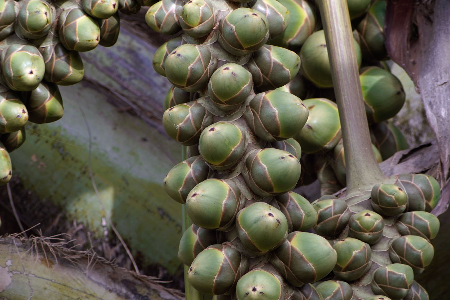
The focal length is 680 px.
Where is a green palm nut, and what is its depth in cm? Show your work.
Location: (304, 258)
Edge pixels: (270, 260), (336, 255)
Span in pixels = sqrt((336 - 270)^2 + (260 - 255)^2) = 66 px
Real span ≈ 5.6 cm
Distance from the camera = focal length * real span / span in pixels = 680 * 5.6 / 66 = 57.7 cm
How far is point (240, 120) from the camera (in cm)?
61.4
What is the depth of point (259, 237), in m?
0.553
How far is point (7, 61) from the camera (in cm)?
64.6
